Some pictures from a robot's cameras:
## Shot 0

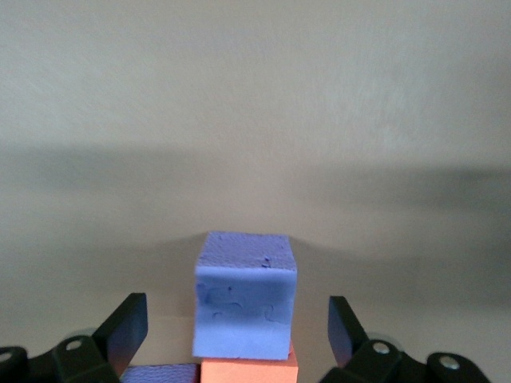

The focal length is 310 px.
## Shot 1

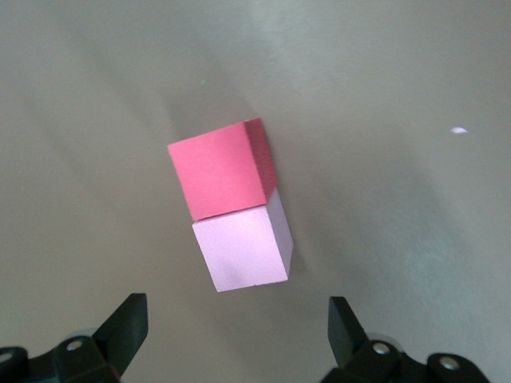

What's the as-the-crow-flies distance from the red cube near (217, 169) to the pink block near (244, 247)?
~61 millimeters
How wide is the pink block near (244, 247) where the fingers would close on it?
~75 millimeters
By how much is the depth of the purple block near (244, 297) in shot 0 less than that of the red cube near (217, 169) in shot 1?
51 millimeters
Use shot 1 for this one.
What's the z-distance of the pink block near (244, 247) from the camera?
~231 millimeters
